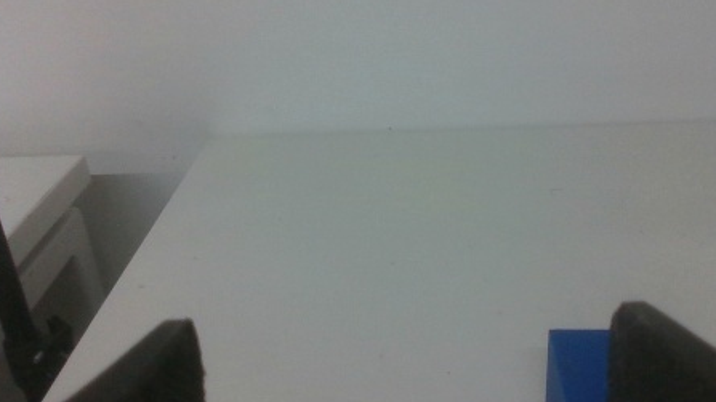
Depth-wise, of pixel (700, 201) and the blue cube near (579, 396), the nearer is the blue cube near (579, 396).
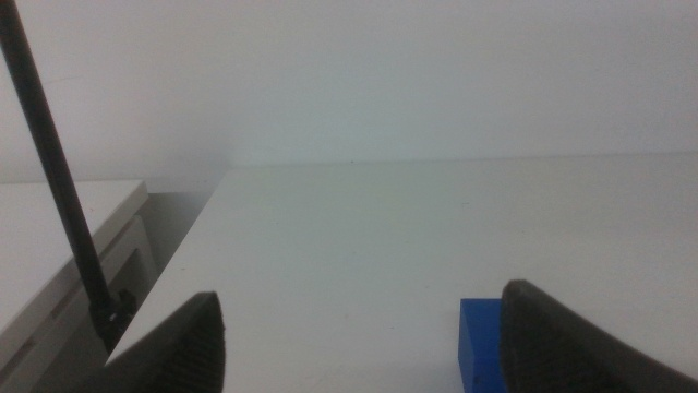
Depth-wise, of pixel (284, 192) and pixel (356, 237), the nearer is pixel (356, 237).
